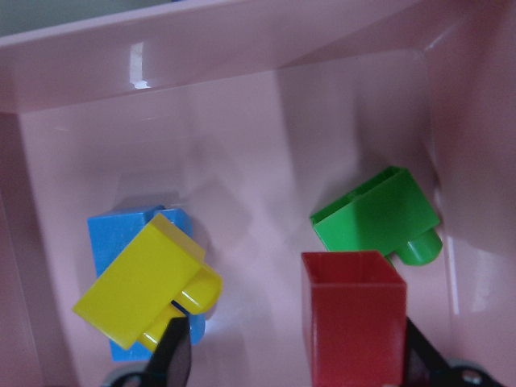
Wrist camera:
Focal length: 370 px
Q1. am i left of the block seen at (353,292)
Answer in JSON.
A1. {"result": true}

